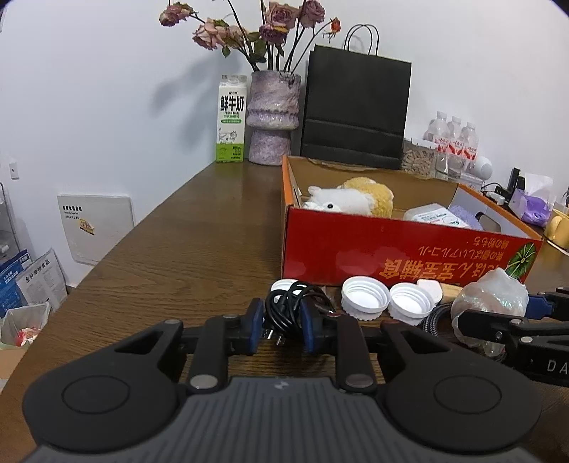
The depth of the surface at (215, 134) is 727mm.
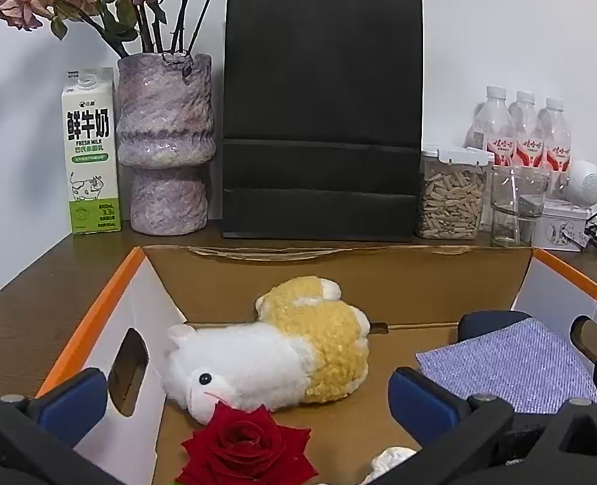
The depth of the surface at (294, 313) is 252mm.
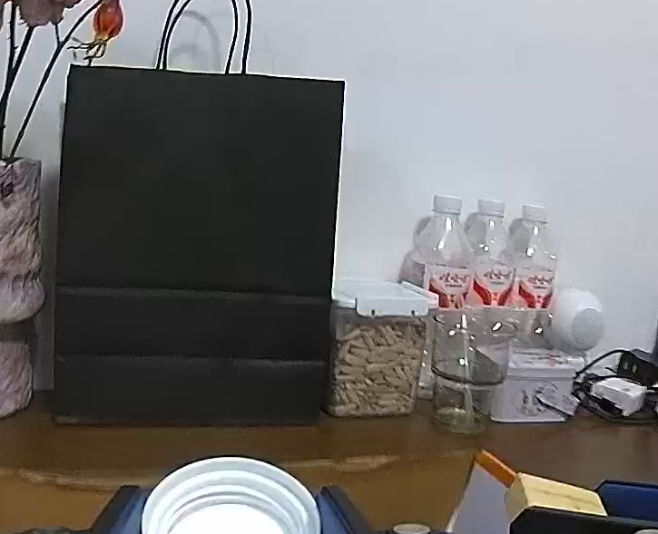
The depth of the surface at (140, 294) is 588mm.
